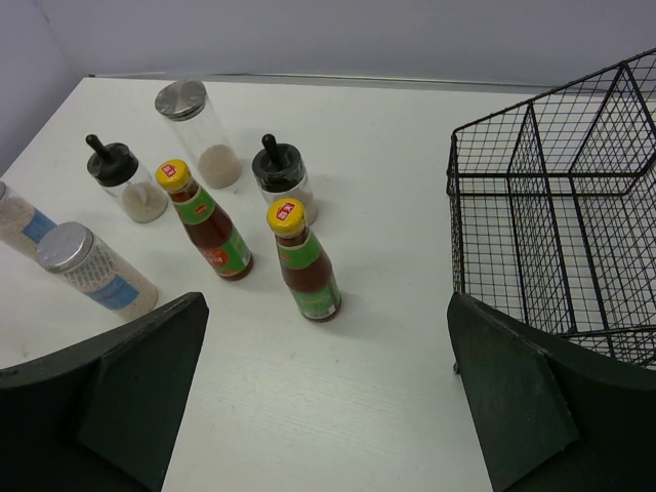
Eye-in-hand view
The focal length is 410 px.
**closer to the fingers: the basket sauce bottle near (212, 233) or the yellow cap near (285, 215)
A: the basket sauce bottle
B: the yellow cap**
B

